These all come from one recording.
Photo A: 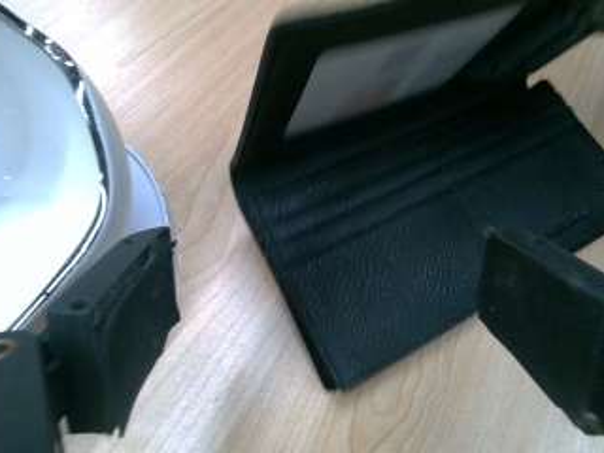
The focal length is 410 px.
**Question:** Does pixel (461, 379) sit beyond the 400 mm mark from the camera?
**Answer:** no

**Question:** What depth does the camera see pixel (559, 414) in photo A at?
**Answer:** approximately 173 mm

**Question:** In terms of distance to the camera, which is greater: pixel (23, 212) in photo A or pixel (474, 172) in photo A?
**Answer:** pixel (474, 172) in photo A

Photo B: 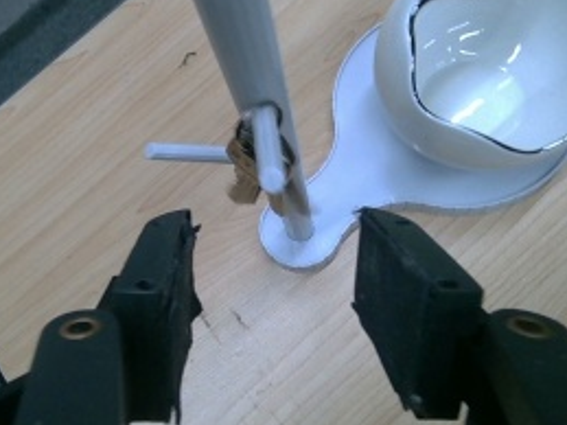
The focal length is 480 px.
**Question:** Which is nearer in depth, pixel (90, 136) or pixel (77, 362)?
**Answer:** pixel (77, 362)

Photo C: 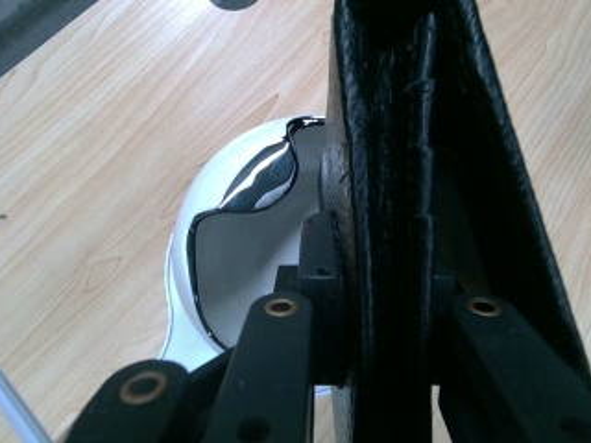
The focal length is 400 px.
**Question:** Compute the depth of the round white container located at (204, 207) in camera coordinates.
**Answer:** approximately 171 mm

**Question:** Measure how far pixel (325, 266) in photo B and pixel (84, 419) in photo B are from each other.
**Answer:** approximately 294 mm

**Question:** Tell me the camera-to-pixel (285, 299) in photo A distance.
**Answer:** approximately 183 mm

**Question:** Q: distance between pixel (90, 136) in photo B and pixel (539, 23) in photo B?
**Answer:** approximately 343 mm

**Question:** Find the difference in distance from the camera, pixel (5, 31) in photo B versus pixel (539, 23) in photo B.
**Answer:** approximately 888 mm

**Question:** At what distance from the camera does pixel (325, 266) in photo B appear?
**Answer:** approximately 340 mm

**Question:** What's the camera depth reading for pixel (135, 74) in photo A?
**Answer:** approximately 248 mm

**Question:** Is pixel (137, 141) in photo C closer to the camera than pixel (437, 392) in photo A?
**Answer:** no

